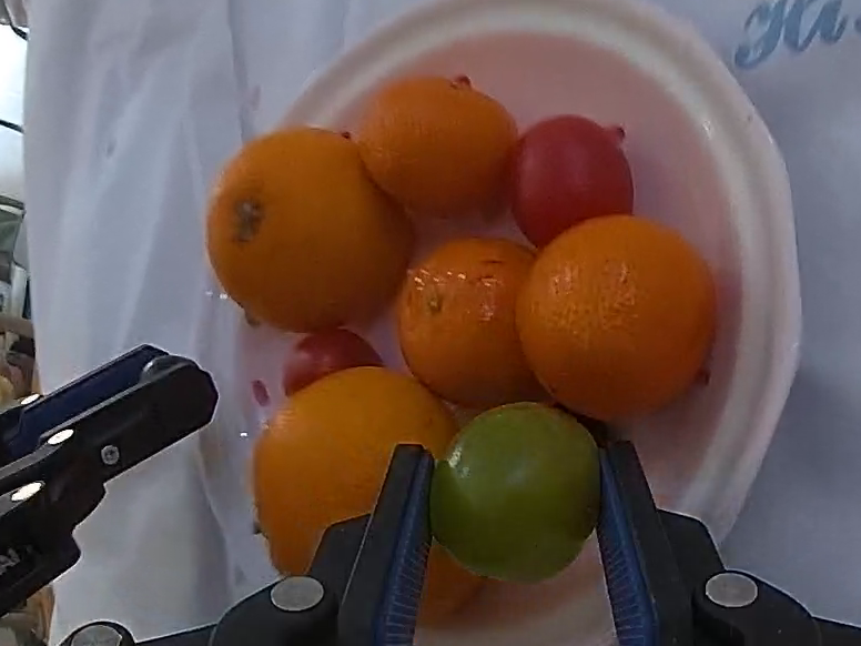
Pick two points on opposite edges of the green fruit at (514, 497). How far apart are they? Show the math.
Physical size ≈ 3.1 cm
Opposite edges: (514, 404), (514, 581)
Apparent size = 581 − 404 = 177 px
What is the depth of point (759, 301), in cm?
13.2
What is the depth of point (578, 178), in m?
0.16
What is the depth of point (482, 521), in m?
0.11
